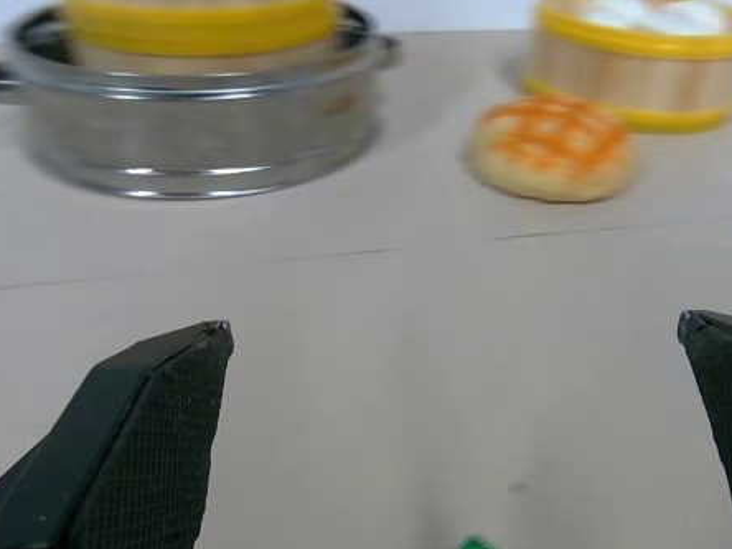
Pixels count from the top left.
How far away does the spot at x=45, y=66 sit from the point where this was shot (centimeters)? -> About 32.8 cm
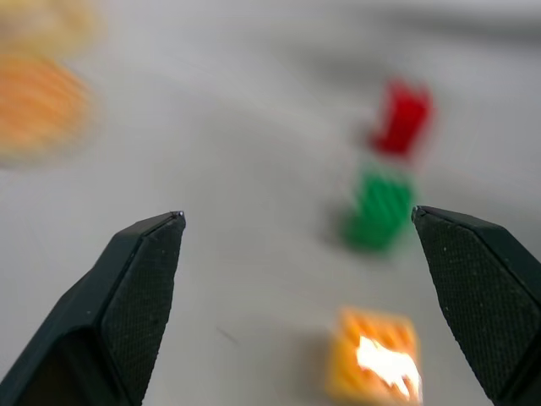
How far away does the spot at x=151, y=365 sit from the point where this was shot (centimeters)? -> About 7.4 cm
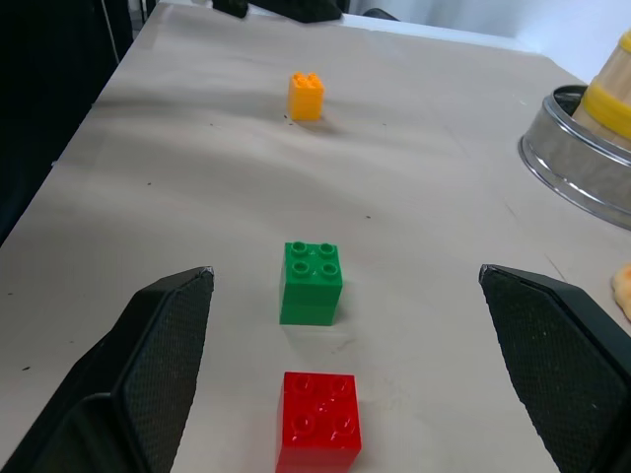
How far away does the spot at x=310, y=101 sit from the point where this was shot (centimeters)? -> About 40.2 cm
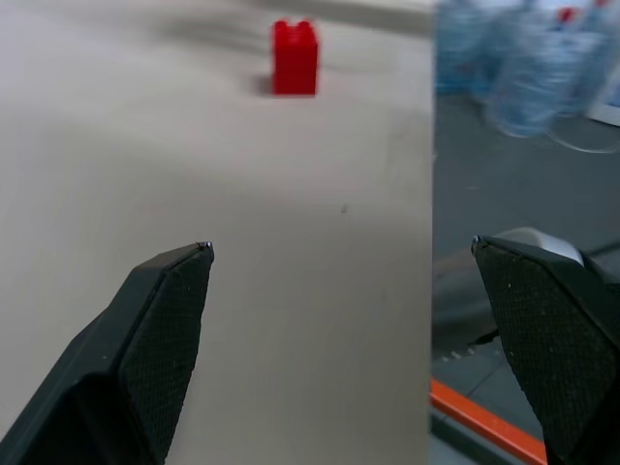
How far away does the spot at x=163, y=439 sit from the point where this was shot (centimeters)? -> About 6.8 cm
